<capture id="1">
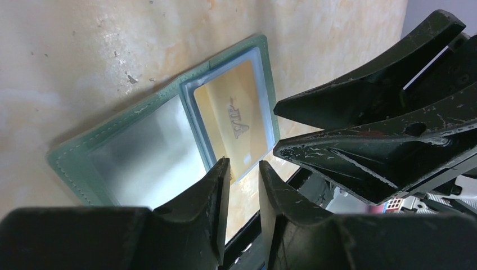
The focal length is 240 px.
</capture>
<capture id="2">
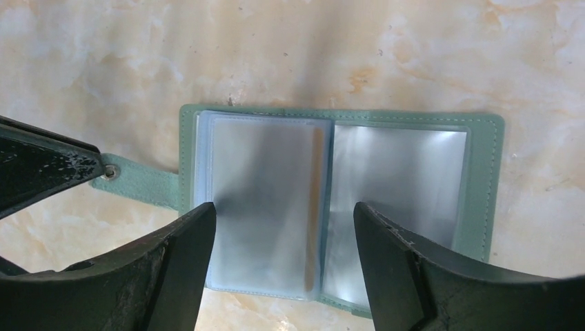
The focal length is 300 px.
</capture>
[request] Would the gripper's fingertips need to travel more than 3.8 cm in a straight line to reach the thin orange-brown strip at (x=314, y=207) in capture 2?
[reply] nope
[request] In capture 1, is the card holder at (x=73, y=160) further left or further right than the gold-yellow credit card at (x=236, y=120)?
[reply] left
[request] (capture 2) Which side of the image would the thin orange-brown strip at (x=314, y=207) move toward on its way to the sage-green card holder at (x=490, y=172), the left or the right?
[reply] right
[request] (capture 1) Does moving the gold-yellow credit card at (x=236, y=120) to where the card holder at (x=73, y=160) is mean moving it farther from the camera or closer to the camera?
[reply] closer
